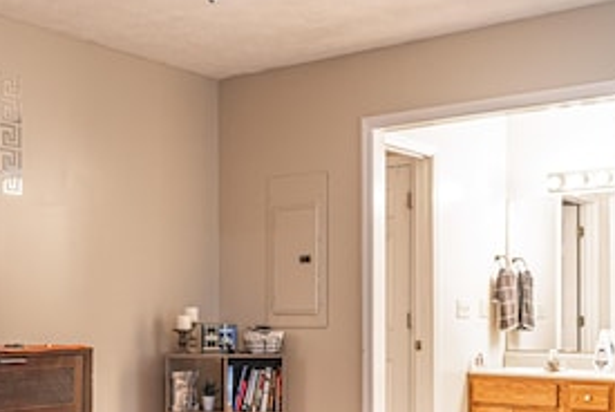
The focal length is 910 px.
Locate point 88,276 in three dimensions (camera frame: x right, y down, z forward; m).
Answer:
(-1.15, 0.37, 4.73)

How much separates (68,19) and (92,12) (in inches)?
6.9

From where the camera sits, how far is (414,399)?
5.69 meters

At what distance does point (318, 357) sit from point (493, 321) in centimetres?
170

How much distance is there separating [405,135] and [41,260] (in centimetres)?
226

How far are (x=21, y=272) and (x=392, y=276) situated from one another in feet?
8.11

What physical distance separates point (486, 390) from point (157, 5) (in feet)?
10.4

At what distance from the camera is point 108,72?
16.3 feet

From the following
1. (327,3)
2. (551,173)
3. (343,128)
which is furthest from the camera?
(551,173)

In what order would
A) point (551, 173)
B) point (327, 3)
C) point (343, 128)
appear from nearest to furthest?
point (327, 3), point (343, 128), point (551, 173)

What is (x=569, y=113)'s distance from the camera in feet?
20.6

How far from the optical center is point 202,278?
5473mm

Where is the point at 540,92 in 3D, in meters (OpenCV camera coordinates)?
(1.10, -0.52, 4.46)

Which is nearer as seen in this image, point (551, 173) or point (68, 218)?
point (68, 218)

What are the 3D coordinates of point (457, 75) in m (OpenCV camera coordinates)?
(0.75, -0.65, 4.76)

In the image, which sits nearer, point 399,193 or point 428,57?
point 428,57

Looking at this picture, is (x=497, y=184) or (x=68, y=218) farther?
(x=497, y=184)

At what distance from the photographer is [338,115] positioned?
5180mm

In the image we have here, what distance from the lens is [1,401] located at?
3.58 meters

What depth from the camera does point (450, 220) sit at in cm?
595

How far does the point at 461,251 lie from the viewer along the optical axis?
605cm

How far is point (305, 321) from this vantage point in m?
5.18

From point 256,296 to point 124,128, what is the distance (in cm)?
124
